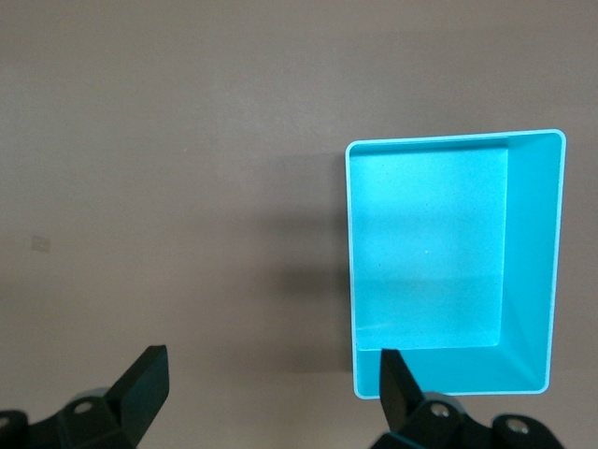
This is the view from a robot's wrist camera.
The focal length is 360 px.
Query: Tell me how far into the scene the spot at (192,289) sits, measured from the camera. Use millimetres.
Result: Maybe 543 millimetres.
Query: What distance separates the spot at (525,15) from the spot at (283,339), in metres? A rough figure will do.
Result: Around 0.56 metres.
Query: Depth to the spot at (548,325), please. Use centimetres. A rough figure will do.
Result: Its depth is about 43 centimetres.
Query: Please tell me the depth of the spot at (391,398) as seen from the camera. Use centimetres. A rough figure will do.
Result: I'd estimate 13 centimetres.
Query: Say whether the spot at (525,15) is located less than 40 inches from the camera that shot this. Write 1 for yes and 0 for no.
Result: 1
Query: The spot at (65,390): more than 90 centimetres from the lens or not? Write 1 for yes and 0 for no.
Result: 0
